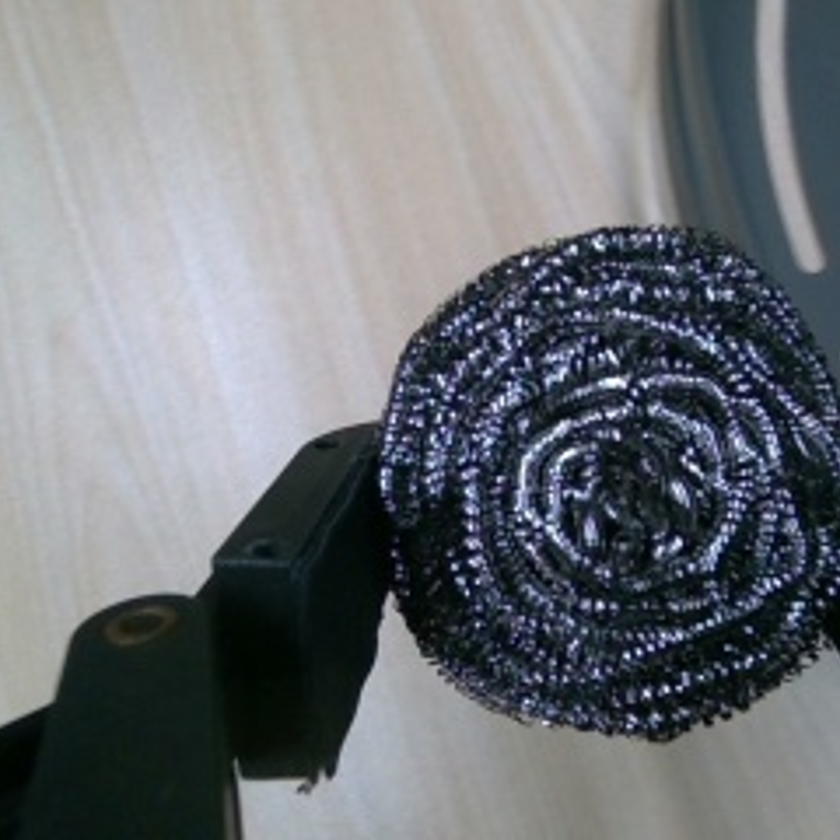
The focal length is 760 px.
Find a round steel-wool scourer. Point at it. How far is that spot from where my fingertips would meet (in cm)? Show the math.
Where the fingertips would meet: pixel (583, 478), depth ≈ 11.2 cm
Round steel-wool scourer: pixel (621, 446), depth ≈ 6.8 cm
Ahead = object depth - fingertip depth = 6.8 - 11.2 = -4.4 cm
Right of the fingertips ≈ 0.0 cm
Down from the fingertips ≈ -0.6 cm
Straight-line distance = sqrt(ahead^2 + right^2 + down^2) = sqrt((-4.4)^2 + 0.0^2 + (-0.6)^2) = 4.4 cm
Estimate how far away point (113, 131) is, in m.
0.208
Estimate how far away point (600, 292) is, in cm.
7.2
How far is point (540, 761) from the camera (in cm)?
18.6
